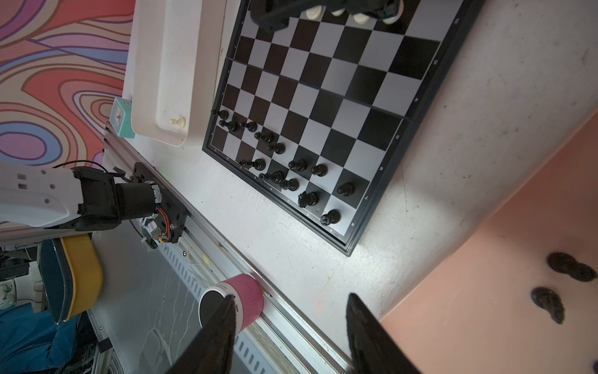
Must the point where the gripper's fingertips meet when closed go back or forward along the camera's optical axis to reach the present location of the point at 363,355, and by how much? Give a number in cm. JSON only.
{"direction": "back", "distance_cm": 1.9}

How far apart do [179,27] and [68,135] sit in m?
0.41

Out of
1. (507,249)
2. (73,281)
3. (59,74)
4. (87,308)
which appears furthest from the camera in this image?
(87,308)

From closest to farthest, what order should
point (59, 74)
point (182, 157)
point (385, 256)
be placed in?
1. point (385, 256)
2. point (182, 157)
3. point (59, 74)

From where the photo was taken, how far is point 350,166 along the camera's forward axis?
0.646ft

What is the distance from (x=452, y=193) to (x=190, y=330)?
438mm

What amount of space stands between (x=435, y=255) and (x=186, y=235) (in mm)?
370

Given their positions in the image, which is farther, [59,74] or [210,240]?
[59,74]

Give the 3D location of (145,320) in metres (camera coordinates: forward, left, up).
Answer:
(0.463, 0.318, -0.278)

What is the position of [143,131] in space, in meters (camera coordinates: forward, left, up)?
(0.391, 0.273, 0.097)

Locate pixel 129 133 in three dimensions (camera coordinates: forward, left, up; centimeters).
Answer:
(46.6, 35.7, 11.0)

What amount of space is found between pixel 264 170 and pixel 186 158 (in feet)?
0.64

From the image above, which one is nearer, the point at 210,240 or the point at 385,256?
the point at 385,256

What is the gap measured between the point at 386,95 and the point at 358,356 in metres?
0.17

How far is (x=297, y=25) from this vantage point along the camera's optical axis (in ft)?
0.73

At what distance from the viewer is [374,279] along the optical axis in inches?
8.20

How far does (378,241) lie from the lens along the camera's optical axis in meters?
0.20

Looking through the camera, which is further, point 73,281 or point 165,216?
point 73,281

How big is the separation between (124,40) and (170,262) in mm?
520

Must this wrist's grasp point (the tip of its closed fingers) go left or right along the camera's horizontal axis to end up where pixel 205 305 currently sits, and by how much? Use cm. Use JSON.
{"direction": "left", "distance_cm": 10.3}

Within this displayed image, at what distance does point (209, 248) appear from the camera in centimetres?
34.4

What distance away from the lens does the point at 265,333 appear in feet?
0.94

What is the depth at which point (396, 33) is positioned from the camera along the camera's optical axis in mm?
173

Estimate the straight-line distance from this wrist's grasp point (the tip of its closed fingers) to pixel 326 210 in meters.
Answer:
0.13

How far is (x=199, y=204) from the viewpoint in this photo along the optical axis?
0.36 metres

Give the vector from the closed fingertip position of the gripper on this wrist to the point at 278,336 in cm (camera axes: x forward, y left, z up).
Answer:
(18.1, 1.3, -13.4)

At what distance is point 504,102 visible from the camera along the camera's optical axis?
0.15 metres
